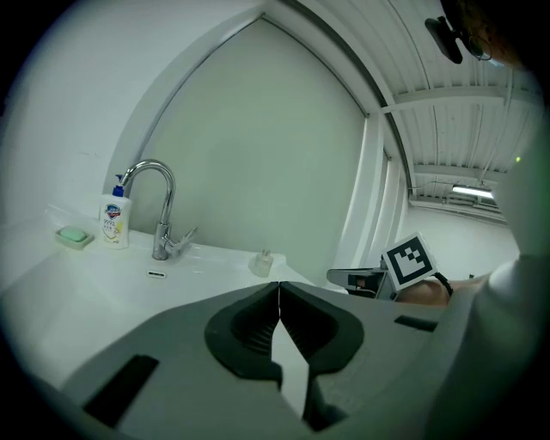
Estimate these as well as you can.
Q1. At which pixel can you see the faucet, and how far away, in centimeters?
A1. (161, 241), 27.6 cm

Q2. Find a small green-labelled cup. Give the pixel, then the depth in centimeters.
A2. I can't spot any small green-labelled cup.

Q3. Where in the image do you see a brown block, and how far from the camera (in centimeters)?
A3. I can't tell, because I don't see any brown block.

